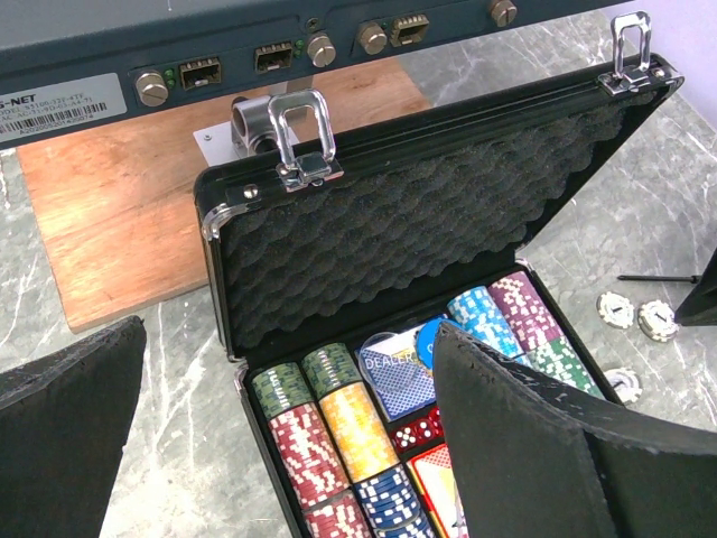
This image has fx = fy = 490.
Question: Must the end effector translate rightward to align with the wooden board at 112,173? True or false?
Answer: false

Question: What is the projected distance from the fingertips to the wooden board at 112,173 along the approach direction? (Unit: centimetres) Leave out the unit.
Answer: 30.0

